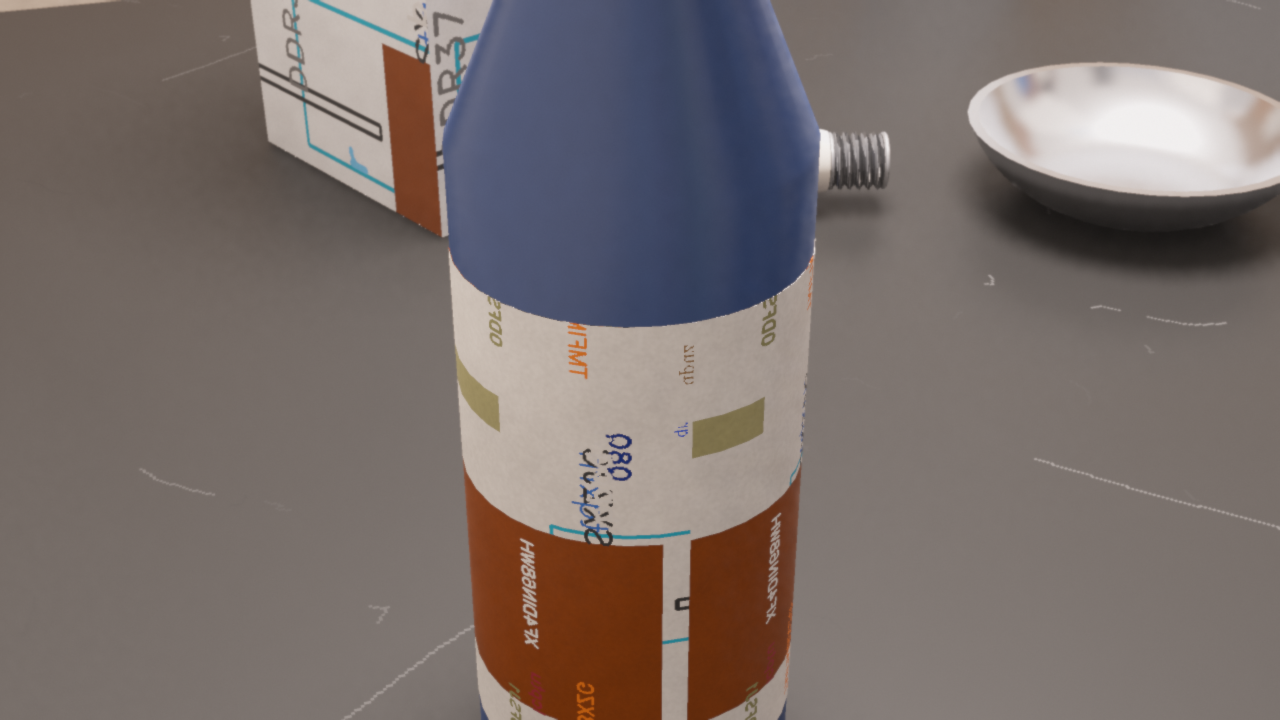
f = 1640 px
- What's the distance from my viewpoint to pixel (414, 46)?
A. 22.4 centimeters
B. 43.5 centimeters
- B
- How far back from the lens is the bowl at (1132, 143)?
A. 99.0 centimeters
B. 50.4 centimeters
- B
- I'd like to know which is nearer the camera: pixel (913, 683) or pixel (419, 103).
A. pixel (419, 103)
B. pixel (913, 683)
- B
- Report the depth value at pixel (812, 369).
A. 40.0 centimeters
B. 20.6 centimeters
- A
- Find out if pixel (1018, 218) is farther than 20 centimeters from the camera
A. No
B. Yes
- B
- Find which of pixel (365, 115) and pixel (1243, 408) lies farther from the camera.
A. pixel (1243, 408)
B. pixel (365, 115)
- B
